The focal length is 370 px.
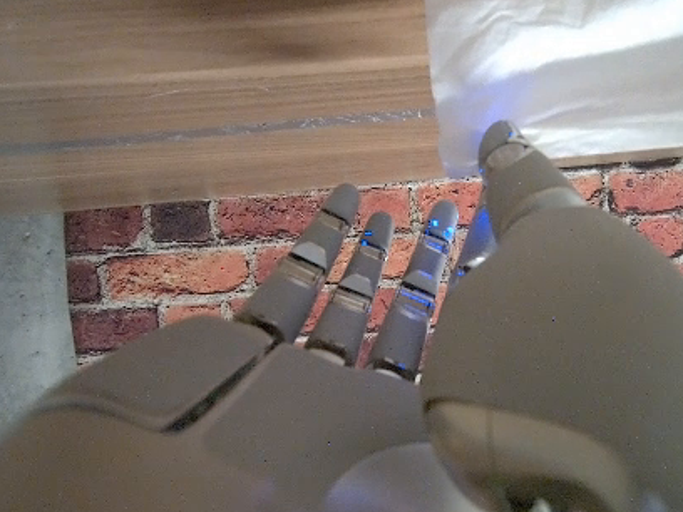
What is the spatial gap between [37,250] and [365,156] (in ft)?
1.693

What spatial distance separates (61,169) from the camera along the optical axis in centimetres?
42.4

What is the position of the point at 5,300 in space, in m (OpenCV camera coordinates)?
(-0.454, 0.062, 0.627)

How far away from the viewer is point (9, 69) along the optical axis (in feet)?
0.773

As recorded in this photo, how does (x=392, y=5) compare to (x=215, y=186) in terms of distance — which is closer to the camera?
(x=392, y=5)

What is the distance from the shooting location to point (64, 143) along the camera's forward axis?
34.9 centimetres

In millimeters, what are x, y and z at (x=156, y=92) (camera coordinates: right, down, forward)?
(-108, -91, 264)

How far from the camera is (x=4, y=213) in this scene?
1.988ft

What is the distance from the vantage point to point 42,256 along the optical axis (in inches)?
25.28

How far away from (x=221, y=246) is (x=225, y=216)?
0.042 meters

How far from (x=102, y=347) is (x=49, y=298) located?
0.098 metres

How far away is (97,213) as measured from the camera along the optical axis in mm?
629

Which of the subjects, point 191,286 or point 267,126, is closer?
point 267,126

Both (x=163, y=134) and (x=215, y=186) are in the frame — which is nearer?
(x=163, y=134)

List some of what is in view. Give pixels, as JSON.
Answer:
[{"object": "tissue", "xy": [680, 52]}]

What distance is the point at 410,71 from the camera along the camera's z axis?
23.5 centimetres

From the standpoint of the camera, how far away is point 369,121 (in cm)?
31.3

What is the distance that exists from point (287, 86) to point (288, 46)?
4.6cm
